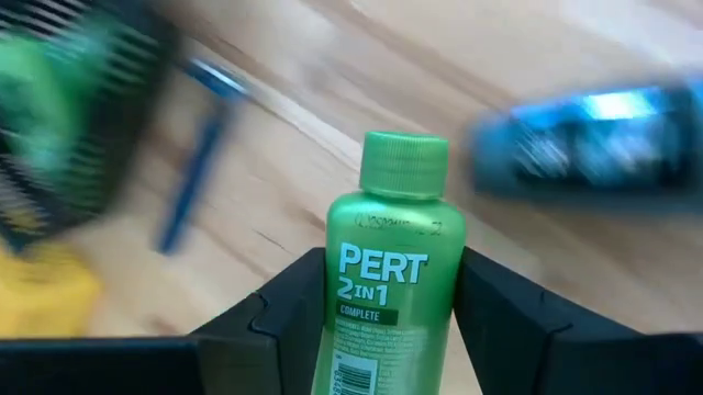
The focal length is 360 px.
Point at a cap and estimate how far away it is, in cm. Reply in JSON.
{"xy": [405, 165], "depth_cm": 8.4}
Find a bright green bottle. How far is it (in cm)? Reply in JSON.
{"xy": [387, 269], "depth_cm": 8.4}
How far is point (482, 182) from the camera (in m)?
0.138
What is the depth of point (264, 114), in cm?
19.0
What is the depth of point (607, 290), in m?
0.145
